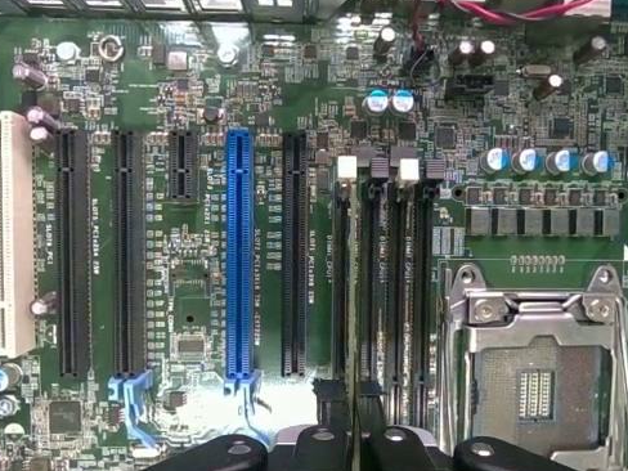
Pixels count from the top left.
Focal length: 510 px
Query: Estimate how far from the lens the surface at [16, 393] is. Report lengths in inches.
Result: 7.6 inches.
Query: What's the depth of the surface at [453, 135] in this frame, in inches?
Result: 7.6 inches.
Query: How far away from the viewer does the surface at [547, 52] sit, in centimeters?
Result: 19.5 centimeters.
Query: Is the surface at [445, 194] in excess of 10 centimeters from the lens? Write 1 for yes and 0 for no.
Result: 1
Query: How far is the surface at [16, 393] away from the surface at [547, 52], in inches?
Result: 9.5 inches.
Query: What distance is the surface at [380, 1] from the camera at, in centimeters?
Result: 18.6 centimeters.
